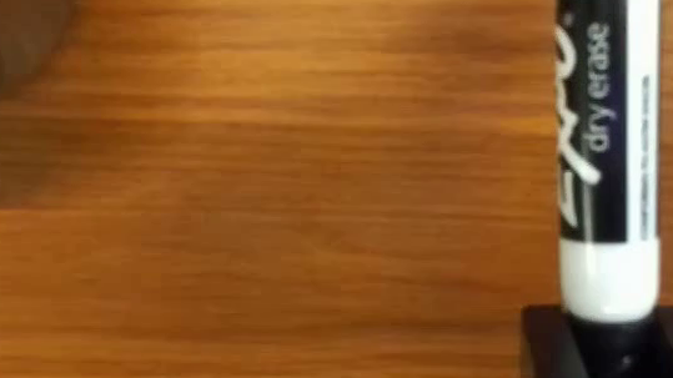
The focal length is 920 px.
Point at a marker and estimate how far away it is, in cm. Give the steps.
Position in the image: (607, 240)
Edges: (556, 69), (657, 69)
Span in pixels = 657 - 556 = 101 px
Actual span ≈ 1.6 cm
Depth = focal length × actual span / span in pixels = 920 × 1.6 / 101 = 14.6 cm
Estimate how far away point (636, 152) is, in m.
0.148
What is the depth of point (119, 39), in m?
0.225
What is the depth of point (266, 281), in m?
0.239
